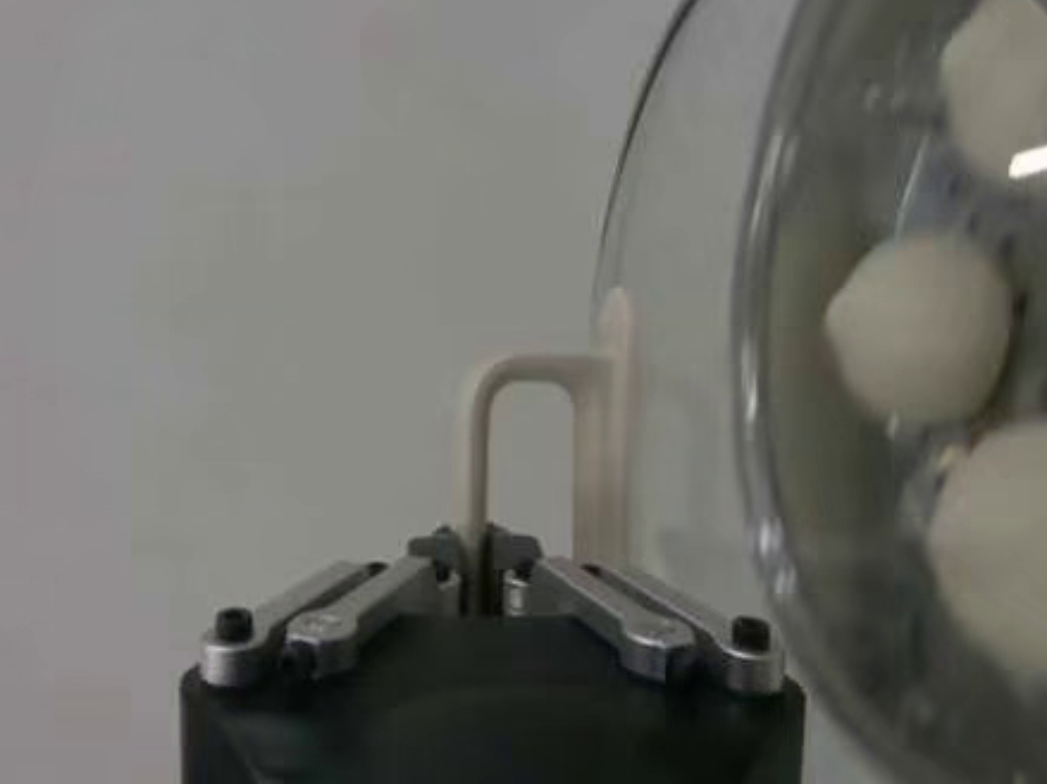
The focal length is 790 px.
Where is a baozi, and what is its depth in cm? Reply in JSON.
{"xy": [914, 327], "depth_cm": 29.5}
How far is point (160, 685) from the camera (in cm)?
48.6
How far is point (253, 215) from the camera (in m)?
0.520
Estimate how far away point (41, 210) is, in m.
0.519
